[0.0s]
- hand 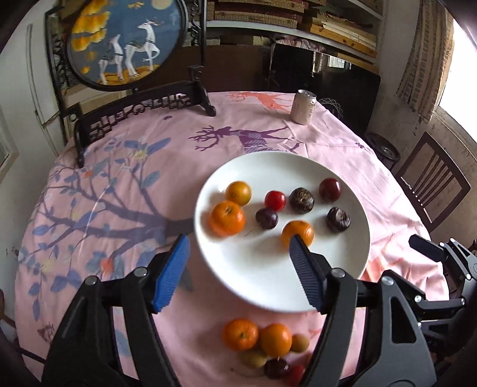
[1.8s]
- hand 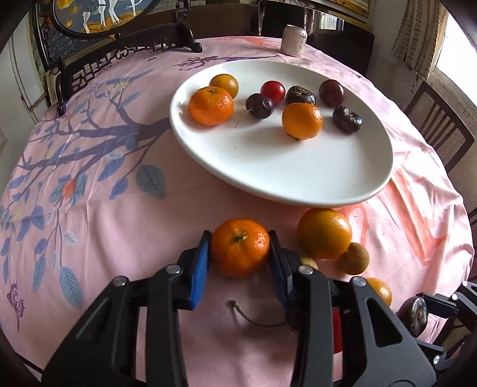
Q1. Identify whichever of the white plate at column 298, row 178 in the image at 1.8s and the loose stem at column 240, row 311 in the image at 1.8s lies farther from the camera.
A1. the white plate

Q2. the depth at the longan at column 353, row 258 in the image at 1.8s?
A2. 102 mm

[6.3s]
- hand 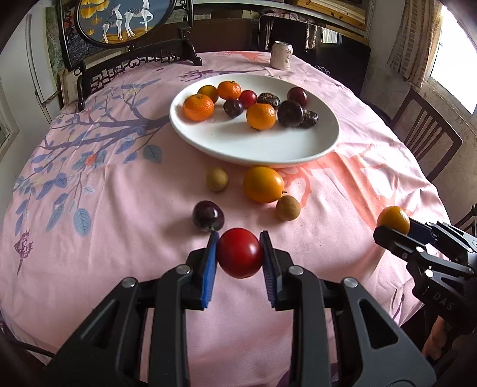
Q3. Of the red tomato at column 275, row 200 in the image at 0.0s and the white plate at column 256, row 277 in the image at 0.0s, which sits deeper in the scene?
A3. the red tomato

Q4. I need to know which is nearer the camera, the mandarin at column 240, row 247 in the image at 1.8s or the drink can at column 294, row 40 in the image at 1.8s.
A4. the mandarin

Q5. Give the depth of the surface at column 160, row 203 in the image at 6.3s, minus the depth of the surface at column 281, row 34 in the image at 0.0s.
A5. -711 mm

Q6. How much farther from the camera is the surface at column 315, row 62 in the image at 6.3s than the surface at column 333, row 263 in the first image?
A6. 1627 mm

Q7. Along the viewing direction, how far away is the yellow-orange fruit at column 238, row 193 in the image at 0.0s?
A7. 242 mm

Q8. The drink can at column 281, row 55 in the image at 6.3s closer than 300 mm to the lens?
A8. nope

